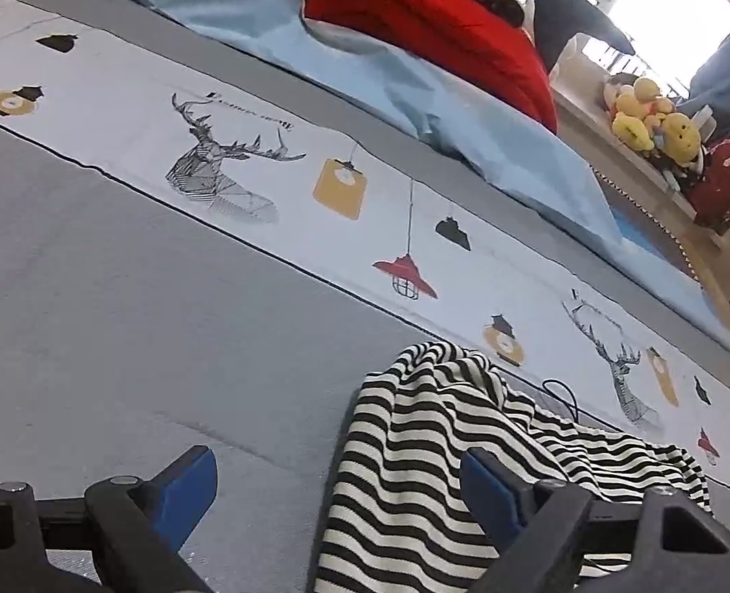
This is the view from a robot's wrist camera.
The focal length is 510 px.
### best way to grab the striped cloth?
pinch a raised fold and lift gently

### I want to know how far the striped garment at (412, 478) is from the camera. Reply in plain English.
About 31.8 cm.

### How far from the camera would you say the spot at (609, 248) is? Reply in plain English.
I'd estimate 96.1 cm.

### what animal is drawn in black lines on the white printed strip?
a deer with antlers

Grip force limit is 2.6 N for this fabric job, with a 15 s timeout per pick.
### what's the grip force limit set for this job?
2.6 N

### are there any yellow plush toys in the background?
Yes, there are yellow plush toys near the window.

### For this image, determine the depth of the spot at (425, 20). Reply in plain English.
I'd estimate 83.9 cm.

